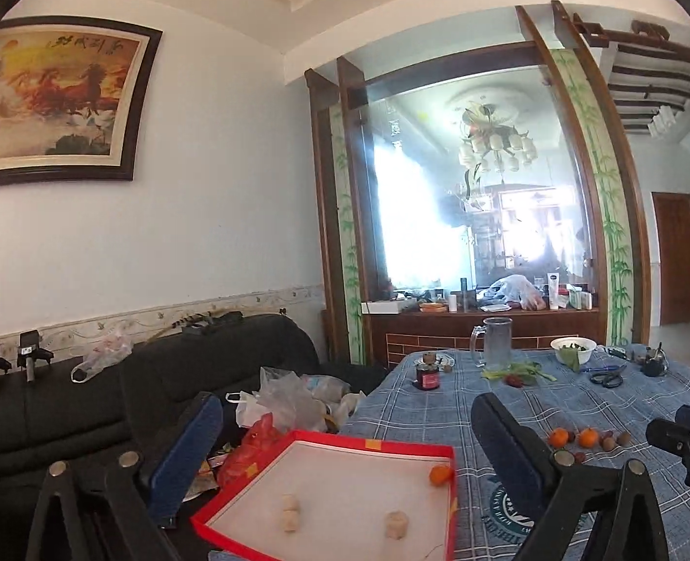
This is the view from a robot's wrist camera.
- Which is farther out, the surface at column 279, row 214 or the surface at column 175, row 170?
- The surface at column 279, row 214
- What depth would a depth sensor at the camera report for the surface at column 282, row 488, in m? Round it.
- Approx. 0.32m
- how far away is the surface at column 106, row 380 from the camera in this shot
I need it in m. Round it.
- Approx. 0.72m
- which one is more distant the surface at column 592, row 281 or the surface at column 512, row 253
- The surface at column 512, row 253
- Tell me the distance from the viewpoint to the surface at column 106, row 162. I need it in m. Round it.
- Approx. 0.91m
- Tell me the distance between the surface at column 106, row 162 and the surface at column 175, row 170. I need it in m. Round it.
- Approx. 0.37m
